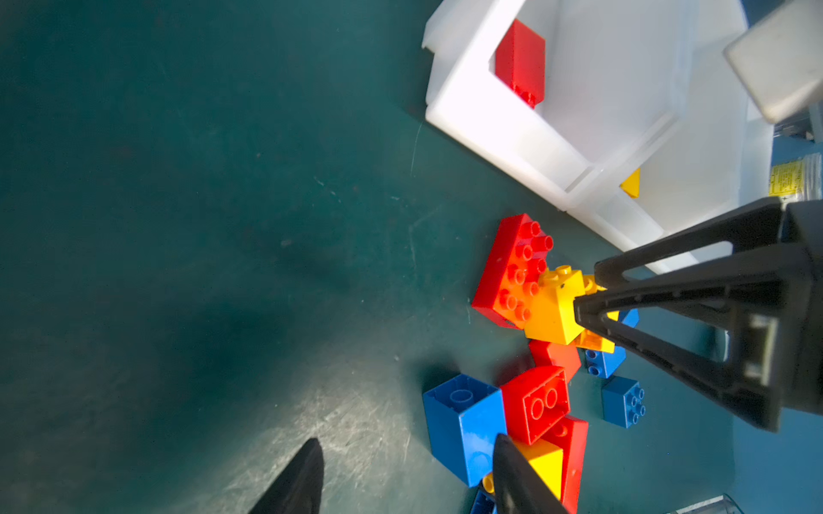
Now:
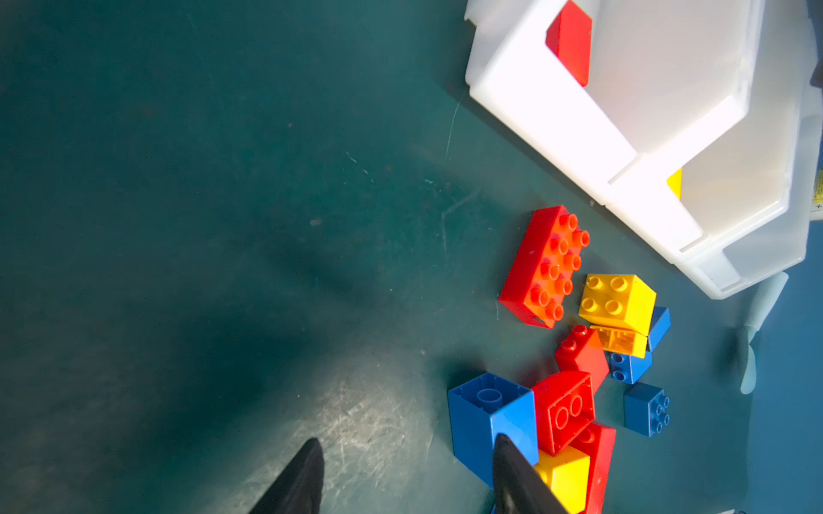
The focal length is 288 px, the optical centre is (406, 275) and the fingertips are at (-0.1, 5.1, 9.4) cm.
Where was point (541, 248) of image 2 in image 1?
[508, 255]
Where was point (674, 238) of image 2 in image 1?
[636, 238]
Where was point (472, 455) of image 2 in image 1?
[448, 453]
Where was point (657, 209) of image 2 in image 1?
[616, 212]
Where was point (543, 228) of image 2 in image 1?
[508, 236]
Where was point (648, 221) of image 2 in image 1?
[608, 224]
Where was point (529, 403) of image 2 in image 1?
[496, 401]
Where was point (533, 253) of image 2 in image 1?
[500, 260]
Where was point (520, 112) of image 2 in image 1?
[473, 132]
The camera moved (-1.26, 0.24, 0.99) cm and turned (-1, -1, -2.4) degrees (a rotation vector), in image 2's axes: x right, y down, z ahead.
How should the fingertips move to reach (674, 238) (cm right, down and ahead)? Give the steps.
In image 1: (636, 238)
Lens distortion: small
Without the rotation = (636, 238) rotated by (1, 1, 2.4) degrees = (646, 242)
Parallax in x = 646 - 674 = -28 px
Pixels from centre = 646 - 406 = 240 px
Depth = (focal length * move right - pixels from centre * move ahead) / parallax = (288 * (-1.26) - 240 * 0.99) / (-28) = (-362.88 - 237.6) / (-28) = -600.48 / (-28) = 21.4 cm
Right of the camera ≈ 20.0 cm
Down from the camera ≈ -2.6 cm
From the fingertips = (right, down, depth) - fingertips = (20.0, -2.6, 21.4) - (-0.1, 5.1, 9.4) = (20.1, -7.7, 12.0) cm
If I closed now, would that point be between the fingertips? no
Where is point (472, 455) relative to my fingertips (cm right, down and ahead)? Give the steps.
In image 1: (448, 453)
Lens distortion: small
Without the rotation = (448, 453) rotated by (1, 1, 2.4) degrees = (445, 448)
Parallax in x = 445 - 472 = -27 px
Pixels from centre = 445 - 406 = 39 px
Depth = (focal length * move right - pixels from centre * move ahead) / parallax = (288 * (-1.26) - 39 * 0.99) / (-27) = (-362.88 - 38.61) / (-27) = -401.49 / (-27) = 14.9 cm
Right of the camera ≈ 3.4 cm
Down from the camera ≈ 8.7 cm
From the fingertips = (right, down, depth) - fingertips = (3.4, 8.7, 14.9) - (-0.1, 5.1, 9.4) = (3.5, 3.6, 5.5) cm
If I closed now, would that point be between the fingertips? no
